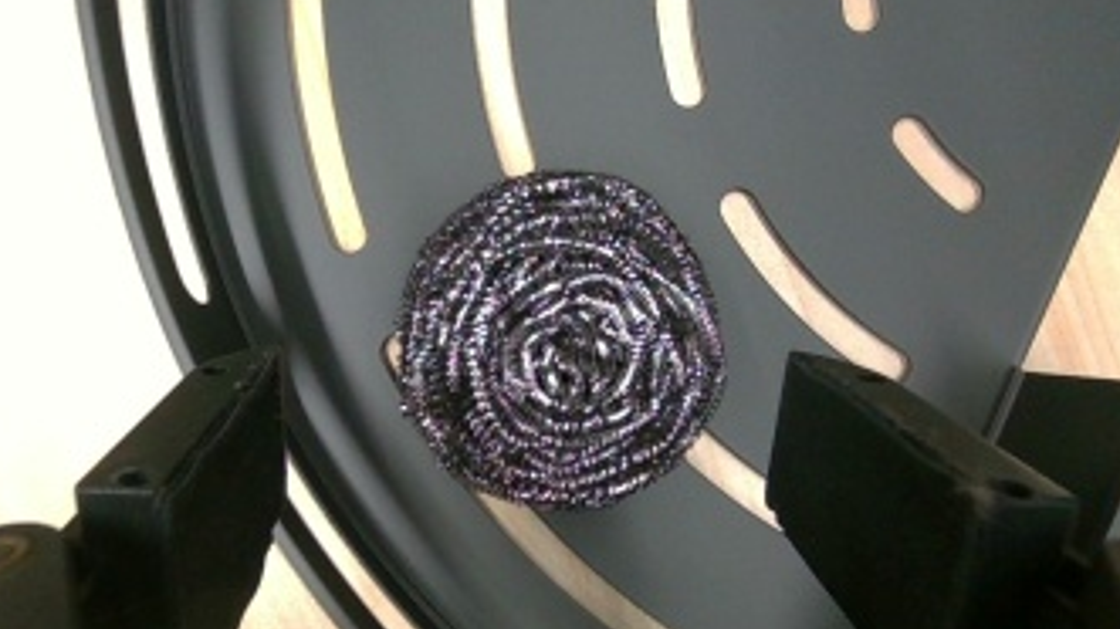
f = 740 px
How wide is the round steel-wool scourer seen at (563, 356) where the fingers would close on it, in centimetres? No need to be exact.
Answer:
6 cm.
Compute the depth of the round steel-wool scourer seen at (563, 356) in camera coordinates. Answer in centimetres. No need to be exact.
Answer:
13 cm.
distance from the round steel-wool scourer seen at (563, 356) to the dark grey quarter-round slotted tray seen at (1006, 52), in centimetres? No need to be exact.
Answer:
13 cm.
